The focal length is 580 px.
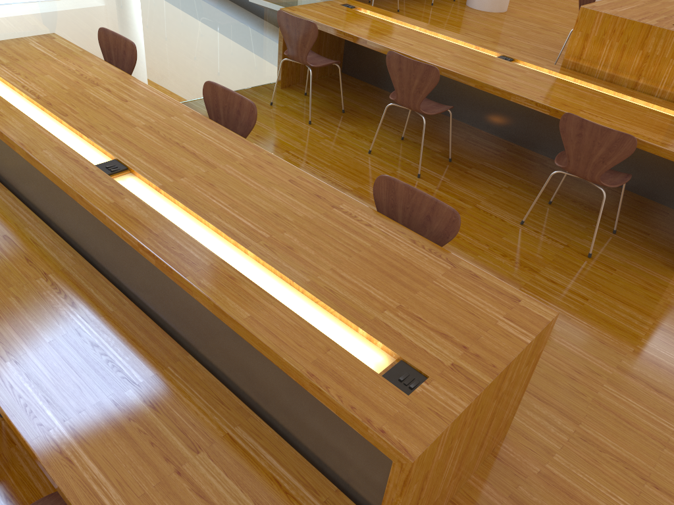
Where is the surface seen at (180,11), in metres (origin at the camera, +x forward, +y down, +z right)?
(3.90, -1.61, -1.04)

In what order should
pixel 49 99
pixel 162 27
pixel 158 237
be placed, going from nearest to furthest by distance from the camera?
pixel 158 237 < pixel 49 99 < pixel 162 27

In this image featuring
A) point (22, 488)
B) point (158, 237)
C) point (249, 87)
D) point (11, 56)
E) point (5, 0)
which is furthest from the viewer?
point (5, 0)

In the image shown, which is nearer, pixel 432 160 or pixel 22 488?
pixel 22 488

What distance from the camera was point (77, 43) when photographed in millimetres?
3544

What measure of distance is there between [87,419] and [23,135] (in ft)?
4.22

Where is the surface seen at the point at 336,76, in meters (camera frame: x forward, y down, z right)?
(5.03, -1.52, 0.00)

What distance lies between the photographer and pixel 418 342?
162 cm

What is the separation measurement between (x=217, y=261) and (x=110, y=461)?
0.64 m

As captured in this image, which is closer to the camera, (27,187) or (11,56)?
(27,187)

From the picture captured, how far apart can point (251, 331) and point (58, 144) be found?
1314 mm

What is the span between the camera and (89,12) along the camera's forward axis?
3.51 meters

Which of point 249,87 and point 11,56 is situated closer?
point 11,56

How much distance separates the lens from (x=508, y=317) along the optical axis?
174cm

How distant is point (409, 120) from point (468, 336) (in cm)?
303

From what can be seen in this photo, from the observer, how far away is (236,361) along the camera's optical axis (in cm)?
174

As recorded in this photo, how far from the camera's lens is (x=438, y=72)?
130 inches

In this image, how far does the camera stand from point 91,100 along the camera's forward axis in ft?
8.81

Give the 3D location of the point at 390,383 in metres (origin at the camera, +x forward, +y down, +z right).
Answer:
(1.48, 0.33, 0.14)

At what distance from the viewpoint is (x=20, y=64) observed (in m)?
2.96

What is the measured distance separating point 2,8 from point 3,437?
7.58ft

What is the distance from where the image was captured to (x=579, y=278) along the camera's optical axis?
298cm

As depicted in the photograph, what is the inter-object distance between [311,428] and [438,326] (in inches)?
18.0
